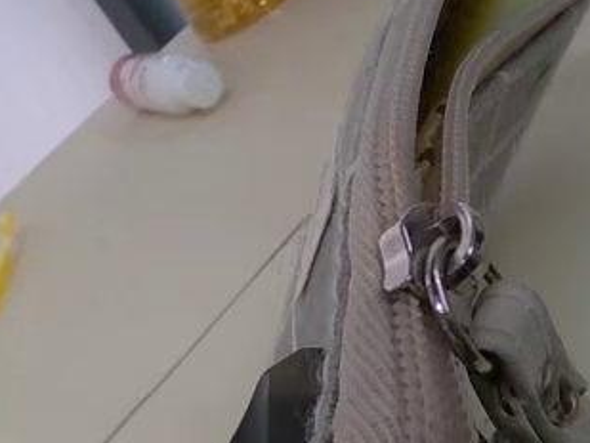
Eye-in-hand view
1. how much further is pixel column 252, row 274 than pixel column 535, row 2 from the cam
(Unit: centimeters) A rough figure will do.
15 cm behind.
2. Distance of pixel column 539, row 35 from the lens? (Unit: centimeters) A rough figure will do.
Depth: 13 cm.
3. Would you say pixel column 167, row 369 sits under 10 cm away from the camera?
No.
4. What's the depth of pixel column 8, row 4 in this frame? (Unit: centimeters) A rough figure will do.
Pixel column 8, row 4 sits about 84 cm away.
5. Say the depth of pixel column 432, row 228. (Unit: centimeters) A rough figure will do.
Around 7 cm.
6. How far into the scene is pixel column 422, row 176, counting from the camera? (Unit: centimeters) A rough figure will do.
9 cm from the camera.
